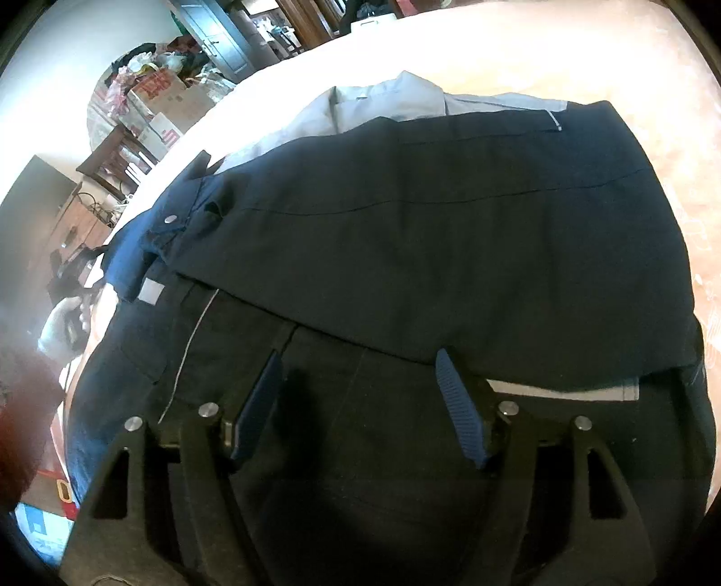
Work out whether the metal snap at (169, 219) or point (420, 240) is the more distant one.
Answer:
metal snap at (169, 219)
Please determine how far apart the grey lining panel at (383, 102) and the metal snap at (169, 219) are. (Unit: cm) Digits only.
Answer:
25.5
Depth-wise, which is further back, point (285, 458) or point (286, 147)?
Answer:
point (286, 147)
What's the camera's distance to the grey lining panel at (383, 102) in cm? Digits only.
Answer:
23.2
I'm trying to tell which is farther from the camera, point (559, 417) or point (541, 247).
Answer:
point (541, 247)
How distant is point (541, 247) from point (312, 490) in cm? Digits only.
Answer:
13.8
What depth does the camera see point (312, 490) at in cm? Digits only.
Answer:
8.5
